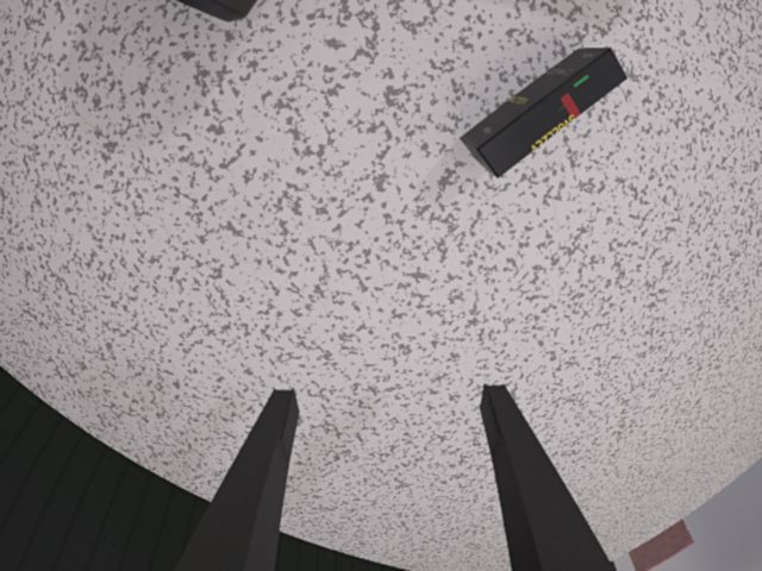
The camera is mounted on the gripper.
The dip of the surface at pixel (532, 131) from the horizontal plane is 0 deg.
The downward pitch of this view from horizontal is 60 deg.
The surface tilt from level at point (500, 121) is 89 deg.
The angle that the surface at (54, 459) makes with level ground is 90 deg.
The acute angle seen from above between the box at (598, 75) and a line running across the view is 41 deg.
